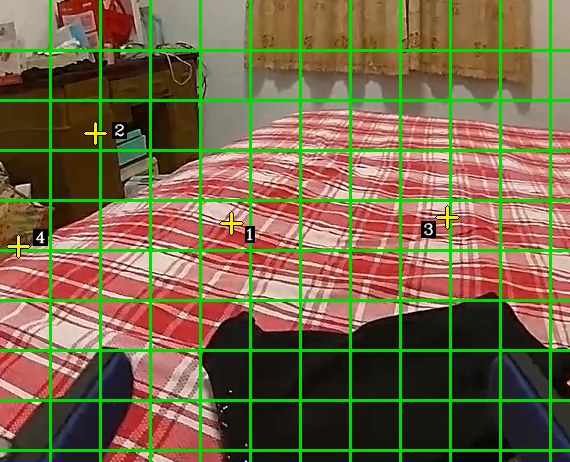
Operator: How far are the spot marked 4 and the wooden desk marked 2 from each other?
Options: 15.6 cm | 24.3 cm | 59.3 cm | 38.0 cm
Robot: 59.3 cm
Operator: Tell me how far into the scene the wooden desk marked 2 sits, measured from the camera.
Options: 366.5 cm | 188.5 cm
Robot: 188.5 cm
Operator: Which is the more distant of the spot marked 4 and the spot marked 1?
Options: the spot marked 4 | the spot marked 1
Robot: the spot marked 4
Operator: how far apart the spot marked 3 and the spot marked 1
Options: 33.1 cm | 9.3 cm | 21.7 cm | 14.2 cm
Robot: 33.1 cm
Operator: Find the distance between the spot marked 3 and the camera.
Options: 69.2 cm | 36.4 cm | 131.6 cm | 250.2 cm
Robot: 69.2 cm
